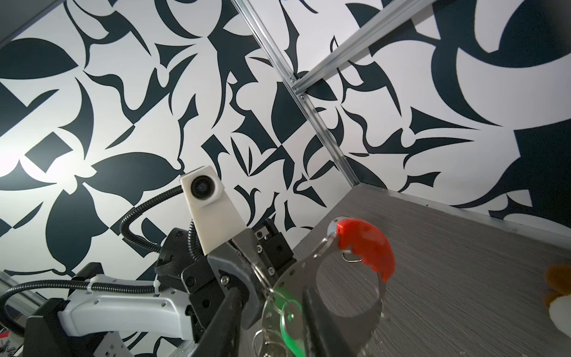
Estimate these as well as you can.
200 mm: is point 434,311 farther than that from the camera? yes
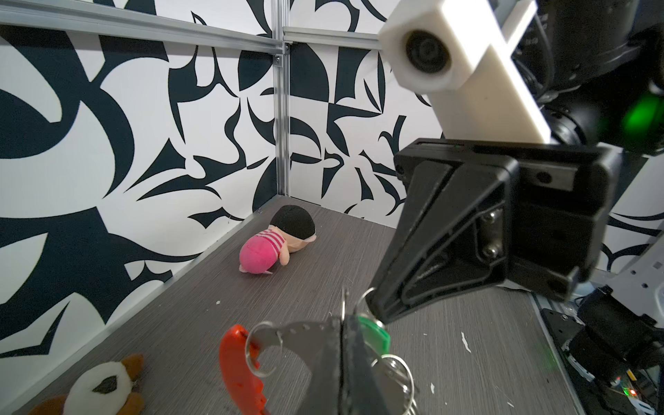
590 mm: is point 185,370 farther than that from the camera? no
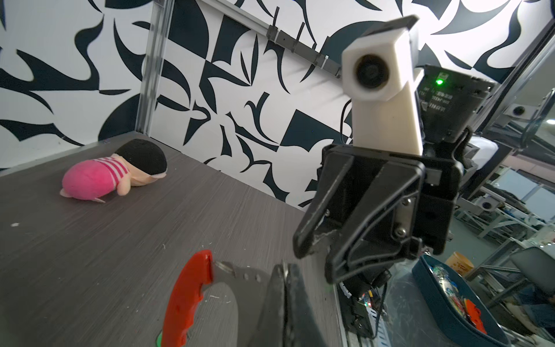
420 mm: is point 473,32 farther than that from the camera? yes
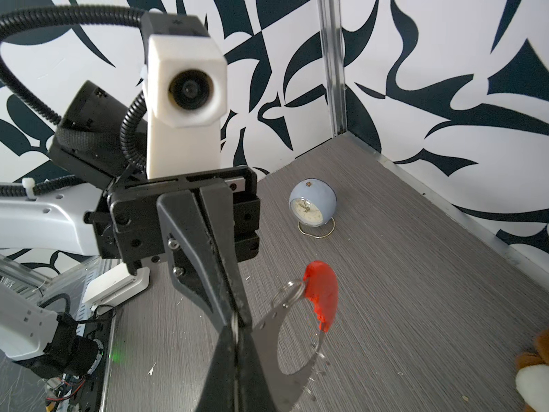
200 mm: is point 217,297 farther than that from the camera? no
